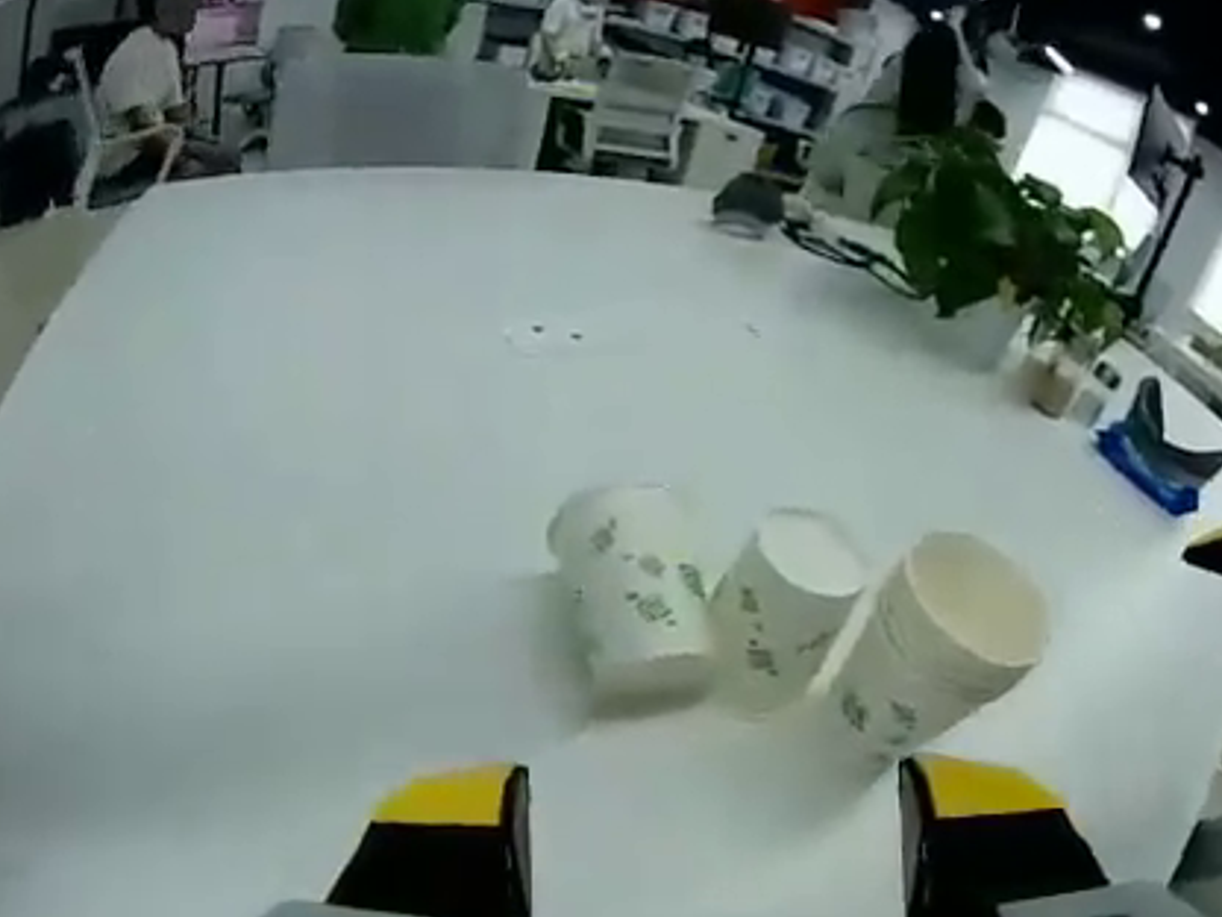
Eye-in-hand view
Query: Measuring how far the green plant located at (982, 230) is from the white paper cup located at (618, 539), with the tape's end hooked on the white paper cup, which way does the tape run across the photo: right or left? Format: JSON
Result: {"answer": "right"}
Query: Does a tool sliding straight from the green plant to the white paper cup move toward the image's right edge? Format: JSON
Result: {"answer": "no"}
Query: Ranking the objects by how close they appear to the image's bottom edge, closest first, does the white paper cup rank above the green plant? Format: JSON
Result: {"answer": "yes"}
Query: If y counts upward from the bottom of the image, does min(y of the green plant, y of the white paper cup) equal the y of the green plant? Format: JSON
Result: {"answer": "no"}
